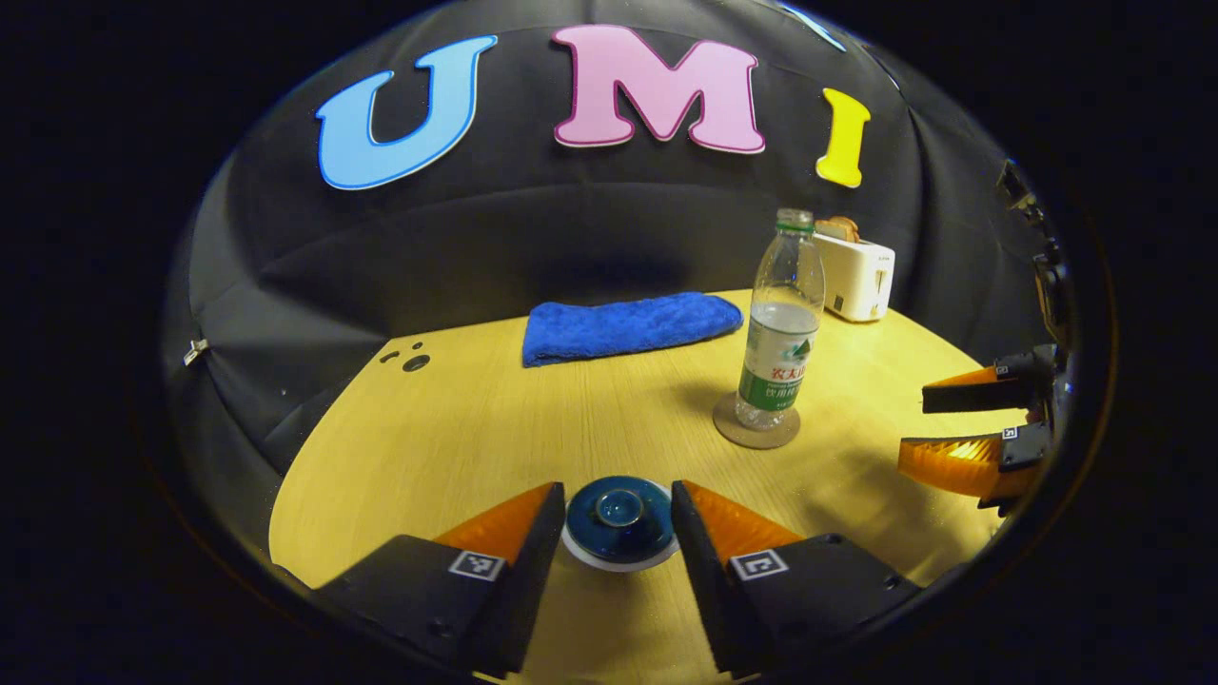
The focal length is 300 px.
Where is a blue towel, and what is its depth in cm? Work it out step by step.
Location: (666, 322)
Edges: (525, 336), (737, 307)
Span in the image = sqrt((737 - 525)^2 + (336 - 307)^2) = 214 px
Actual span ≈ 34.8 cm
Depth = focal length * actual span / span in the image = 300 * 34.8 / 214 = 48.8 cm
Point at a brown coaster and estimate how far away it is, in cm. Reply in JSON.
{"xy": [750, 439], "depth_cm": 25.4}
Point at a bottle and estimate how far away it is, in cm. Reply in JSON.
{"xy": [788, 286], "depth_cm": 18.7}
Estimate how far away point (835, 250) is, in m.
0.412
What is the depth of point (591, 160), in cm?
37.8
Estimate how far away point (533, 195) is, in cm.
40.0
